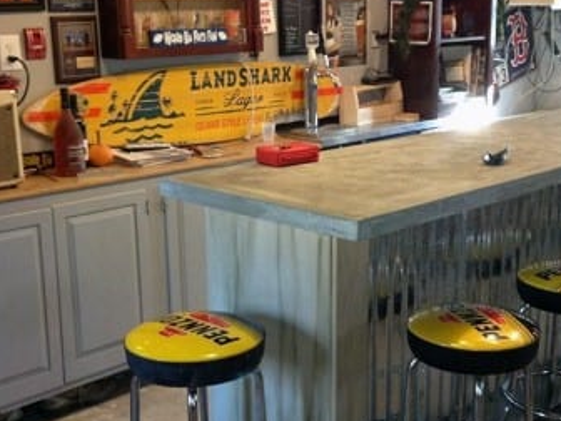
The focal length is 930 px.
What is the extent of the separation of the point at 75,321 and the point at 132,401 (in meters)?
1.04

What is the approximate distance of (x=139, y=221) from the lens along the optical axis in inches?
139

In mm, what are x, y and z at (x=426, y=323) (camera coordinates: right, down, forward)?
(379, 293, 2383)

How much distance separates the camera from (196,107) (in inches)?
164

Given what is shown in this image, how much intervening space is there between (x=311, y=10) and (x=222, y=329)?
2.58m

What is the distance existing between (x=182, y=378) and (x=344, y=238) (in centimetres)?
50

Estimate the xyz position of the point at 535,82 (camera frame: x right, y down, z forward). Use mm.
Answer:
(1683, -847, 6048)

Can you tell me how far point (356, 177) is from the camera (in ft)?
8.47

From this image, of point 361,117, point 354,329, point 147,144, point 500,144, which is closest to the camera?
point 354,329

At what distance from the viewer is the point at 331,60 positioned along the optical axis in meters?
4.68

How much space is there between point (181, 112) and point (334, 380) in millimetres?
1995

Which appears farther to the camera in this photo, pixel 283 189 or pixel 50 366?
pixel 50 366

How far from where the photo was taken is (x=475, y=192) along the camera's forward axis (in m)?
2.42

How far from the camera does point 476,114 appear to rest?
520cm

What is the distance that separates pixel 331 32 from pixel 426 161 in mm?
1977

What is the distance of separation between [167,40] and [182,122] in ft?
1.28

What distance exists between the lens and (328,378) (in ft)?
7.88

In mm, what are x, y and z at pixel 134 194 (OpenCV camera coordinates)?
(-540, -58, 3512)

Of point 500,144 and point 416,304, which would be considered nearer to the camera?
point 416,304

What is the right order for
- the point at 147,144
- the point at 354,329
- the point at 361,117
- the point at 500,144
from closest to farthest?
the point at 354,329
the point at 500,144
the point at 147,144
the point at 361,117

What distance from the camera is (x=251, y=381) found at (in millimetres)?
2633

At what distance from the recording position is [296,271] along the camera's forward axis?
242cm

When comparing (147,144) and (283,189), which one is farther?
(147,144)
